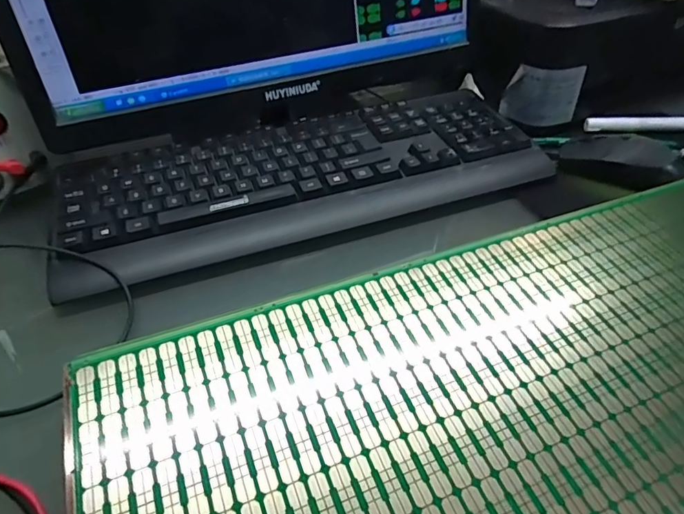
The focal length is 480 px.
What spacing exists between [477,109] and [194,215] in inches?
12.47

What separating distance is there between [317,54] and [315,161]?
113mm

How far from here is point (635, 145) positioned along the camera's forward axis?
43.5 centimetres

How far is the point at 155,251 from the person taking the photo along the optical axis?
0.36 m

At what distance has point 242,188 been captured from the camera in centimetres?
40.8

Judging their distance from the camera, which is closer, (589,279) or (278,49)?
(589,279)

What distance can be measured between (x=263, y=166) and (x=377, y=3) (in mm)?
197

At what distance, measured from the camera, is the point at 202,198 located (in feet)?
1.30

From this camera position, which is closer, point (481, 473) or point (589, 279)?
point (481, 473)

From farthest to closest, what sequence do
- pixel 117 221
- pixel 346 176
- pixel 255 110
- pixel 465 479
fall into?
pixel 255 110
pixel 346 176
pixel 117 221
pixel 465 479

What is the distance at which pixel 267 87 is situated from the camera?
456mm

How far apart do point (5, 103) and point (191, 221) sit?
0.21m

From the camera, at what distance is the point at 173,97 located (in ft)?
1.40

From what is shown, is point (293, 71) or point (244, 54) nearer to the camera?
point (293, 71)

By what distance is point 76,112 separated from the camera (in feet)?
1.32

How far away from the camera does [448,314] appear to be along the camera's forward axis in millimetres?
365

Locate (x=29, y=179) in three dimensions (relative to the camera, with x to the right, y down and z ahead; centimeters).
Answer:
(-29.4, -7.3, 45.1)

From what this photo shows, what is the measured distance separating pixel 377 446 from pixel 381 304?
0.356ft

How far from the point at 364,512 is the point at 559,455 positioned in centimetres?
12.5

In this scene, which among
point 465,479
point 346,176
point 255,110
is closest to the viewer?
point 465,479

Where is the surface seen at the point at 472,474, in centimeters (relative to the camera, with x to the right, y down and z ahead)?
(7.7, 12.9, 28.7)

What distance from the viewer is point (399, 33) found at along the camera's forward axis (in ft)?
1.59

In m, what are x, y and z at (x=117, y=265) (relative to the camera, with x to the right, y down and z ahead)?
(-0.164, 0.006, 0.351)
